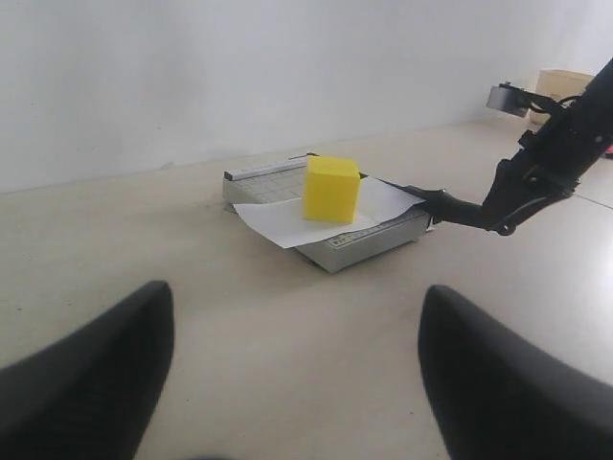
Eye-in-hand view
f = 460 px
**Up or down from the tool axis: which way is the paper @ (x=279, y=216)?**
down

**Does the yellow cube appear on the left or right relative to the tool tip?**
right

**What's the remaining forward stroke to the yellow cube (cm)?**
40.6 cm

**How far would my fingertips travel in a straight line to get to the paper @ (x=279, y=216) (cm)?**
43.2 cm

